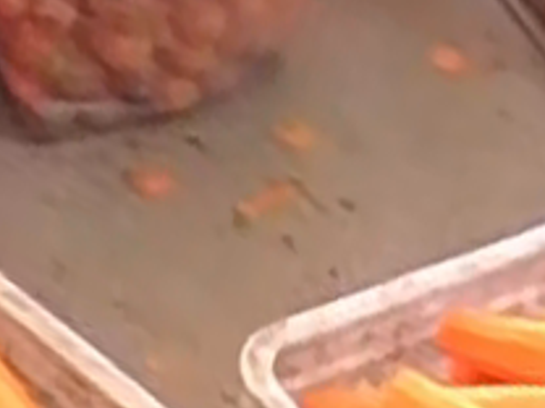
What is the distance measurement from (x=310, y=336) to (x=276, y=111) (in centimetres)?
71.5

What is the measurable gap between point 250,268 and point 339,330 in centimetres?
51.1

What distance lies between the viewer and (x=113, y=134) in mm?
1544

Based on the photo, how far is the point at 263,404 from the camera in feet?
2.81

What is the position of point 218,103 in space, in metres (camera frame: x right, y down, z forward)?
(-0.048, -0.091, 1.617)

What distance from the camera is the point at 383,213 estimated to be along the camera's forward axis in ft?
5.04

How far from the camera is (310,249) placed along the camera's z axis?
1478 millimetres

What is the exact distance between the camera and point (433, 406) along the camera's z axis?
871mm

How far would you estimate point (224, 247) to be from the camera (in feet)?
4.76

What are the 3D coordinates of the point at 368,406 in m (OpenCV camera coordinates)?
(0.046, 0.099, 0.888)

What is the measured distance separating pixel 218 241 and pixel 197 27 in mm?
210

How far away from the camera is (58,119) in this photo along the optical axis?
152.8 cm

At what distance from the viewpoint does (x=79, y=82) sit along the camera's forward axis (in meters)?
1.50

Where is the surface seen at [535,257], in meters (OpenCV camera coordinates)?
(0.144, 0.029, 1.006)

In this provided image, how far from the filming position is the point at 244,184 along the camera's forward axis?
1.53 metres
